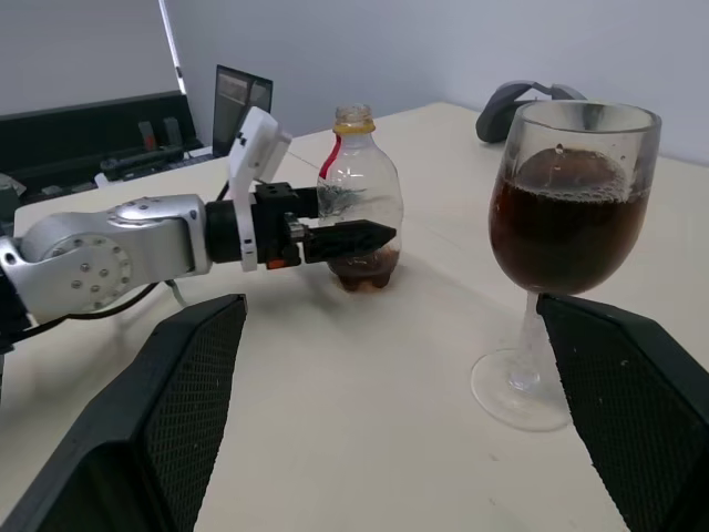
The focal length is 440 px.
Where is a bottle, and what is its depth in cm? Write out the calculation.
Location: (358, 182)
Edges: (354, 106), (366, 290)
Span in the image = √((366 − 354)² + (290 − 106)²) = 184 px
Actual span ≈ 14.6 cm
Depth = focal length × actual span ÷ span in the image = 440 × 14.6 ÷ 184 = 34.9 cm
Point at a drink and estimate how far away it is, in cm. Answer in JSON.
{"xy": [567, 215], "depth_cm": 18.1}
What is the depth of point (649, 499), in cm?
6.7
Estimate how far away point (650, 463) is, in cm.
6.7
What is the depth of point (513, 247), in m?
0.204
